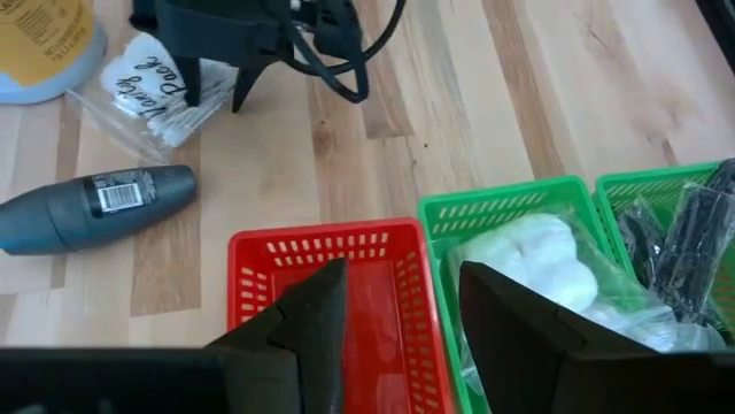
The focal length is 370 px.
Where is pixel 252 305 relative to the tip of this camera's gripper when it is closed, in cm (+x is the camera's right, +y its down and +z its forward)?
(-8.2, 4.0, 11.6)

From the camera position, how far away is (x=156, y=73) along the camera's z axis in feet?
0.928

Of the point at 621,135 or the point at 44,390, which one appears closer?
the point at 44,390

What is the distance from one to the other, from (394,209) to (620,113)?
227 millimetres

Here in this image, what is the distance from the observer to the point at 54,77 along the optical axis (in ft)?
0.916

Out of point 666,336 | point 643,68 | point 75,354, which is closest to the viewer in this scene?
point 75,354

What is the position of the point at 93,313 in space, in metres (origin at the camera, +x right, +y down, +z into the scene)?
(-0.184, 0.070, 0.247)

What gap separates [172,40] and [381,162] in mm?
163

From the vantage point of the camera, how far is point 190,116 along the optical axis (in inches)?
11.20

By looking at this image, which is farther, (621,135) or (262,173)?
(621,135)

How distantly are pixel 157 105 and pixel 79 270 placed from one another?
129 millimetres

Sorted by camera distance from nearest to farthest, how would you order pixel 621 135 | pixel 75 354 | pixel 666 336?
pixel 75 354
pixel 666 336
pixel 621 135

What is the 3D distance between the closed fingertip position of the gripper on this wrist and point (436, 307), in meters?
0.112

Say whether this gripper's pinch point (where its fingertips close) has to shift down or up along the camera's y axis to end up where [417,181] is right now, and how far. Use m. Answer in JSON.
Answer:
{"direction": "up", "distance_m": 0.040}

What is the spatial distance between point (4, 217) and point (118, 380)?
27.1cm

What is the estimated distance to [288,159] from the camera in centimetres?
29.3

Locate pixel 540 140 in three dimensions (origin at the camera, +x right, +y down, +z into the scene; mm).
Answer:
(145, -58, 315)

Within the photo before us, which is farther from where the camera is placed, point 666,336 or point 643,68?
point 643,68

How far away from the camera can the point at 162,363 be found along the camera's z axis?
0.035 metres

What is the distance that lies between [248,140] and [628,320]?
277mm

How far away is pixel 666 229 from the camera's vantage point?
0.261m

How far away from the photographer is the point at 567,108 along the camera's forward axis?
12.88 inches

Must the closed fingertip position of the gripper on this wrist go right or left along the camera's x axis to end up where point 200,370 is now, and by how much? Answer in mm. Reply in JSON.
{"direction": "left", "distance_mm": 27}

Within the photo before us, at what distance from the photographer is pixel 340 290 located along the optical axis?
0.291ft

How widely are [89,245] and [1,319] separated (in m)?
0.073

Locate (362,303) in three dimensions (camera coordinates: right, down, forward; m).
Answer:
(-0.005, 0.066, 0.261)

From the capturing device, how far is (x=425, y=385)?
21.6cm
